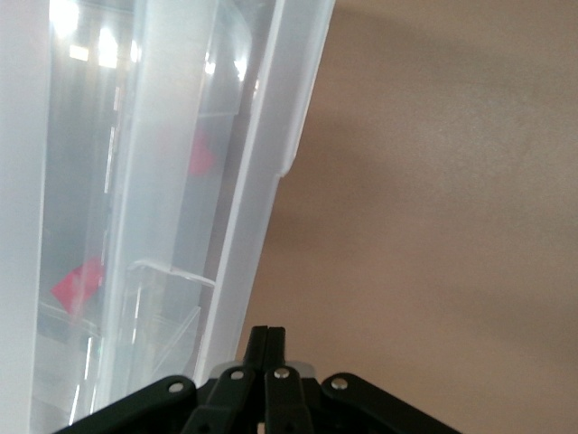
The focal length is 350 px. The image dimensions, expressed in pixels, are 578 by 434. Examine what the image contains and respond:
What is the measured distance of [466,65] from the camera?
0.849 ft

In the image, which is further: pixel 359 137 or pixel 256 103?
pixel 359 137

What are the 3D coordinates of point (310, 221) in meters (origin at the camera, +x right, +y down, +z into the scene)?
(0.017, 0.002, 0.308)

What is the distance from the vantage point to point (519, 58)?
25.1 centimetres

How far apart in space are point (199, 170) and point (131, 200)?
0.190 ft

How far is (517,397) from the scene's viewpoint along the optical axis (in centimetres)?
30.9

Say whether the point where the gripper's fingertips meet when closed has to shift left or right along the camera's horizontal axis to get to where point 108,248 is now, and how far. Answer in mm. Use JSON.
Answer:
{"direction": "left", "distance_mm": 120}

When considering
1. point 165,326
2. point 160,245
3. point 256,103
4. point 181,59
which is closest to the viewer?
point 256,103

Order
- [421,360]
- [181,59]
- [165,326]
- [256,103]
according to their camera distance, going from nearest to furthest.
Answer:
[256,103] < [181,59] < [165,326] < [421,360]

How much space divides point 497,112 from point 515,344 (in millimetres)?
196

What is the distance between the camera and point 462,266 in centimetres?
29.2

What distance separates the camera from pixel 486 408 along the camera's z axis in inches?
12.46

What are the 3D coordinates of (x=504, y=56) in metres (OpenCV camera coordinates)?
(0.156, -0.118, 0.253)

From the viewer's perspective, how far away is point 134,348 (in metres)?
0.267

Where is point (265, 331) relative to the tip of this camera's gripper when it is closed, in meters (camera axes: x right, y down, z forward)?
(0.000, -0.010, -0.010)

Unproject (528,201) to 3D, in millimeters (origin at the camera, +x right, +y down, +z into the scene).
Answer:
(186, -14, 271)

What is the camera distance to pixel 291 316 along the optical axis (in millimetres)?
332

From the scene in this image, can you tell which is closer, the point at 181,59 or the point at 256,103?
the point at 256,103

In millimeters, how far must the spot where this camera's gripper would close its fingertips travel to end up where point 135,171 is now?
154

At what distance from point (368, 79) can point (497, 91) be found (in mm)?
96

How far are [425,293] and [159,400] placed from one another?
255mm

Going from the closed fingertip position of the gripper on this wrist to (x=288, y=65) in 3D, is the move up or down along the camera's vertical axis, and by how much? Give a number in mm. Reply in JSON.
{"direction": "up", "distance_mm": 129}

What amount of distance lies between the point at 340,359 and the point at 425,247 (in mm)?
134

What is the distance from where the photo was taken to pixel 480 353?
30.6cm

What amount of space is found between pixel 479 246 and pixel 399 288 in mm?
74

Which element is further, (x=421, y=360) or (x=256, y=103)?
(x=421, y=360)

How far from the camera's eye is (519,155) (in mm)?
265
